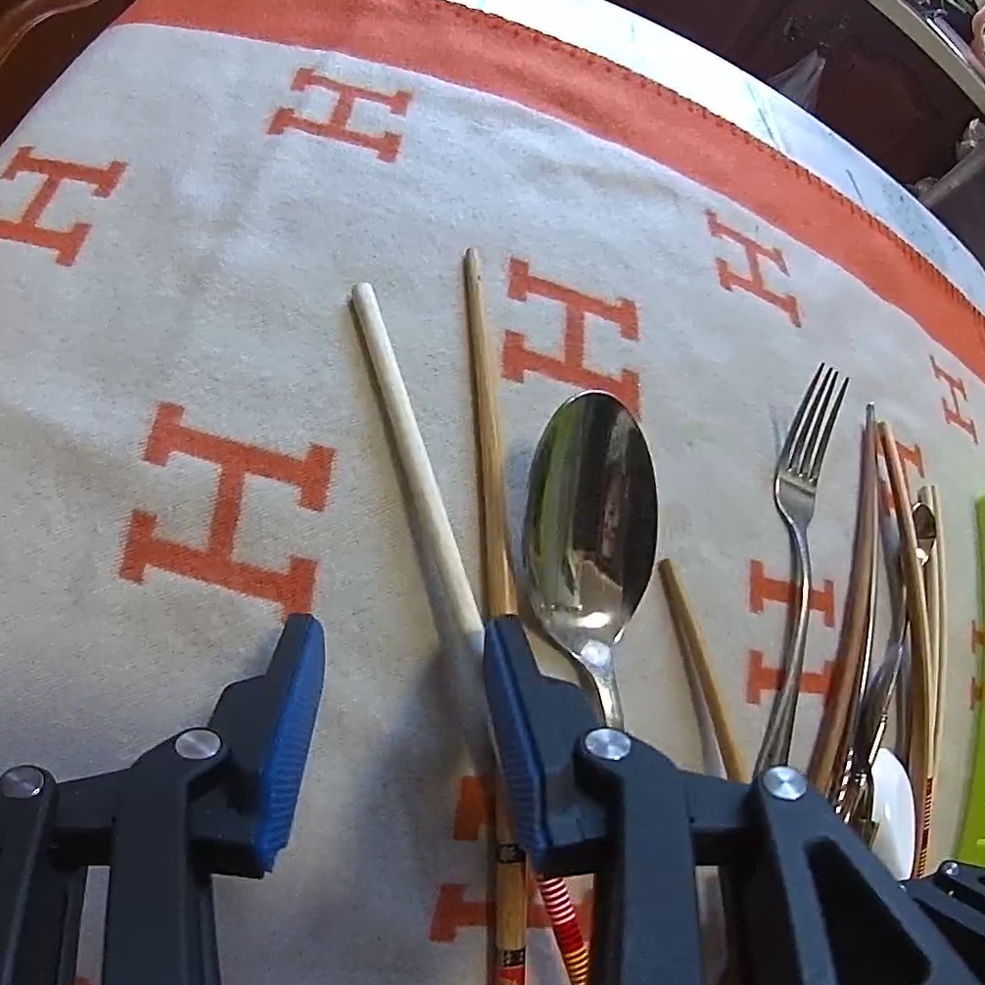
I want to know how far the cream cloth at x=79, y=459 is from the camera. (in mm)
130 millimetres
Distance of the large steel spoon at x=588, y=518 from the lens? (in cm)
13.2 centimetres
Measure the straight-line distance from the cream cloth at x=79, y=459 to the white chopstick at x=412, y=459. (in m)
0.082 metres
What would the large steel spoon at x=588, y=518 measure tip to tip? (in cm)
6.4 centimetres
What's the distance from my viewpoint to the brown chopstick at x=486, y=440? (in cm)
15.2 centimetres
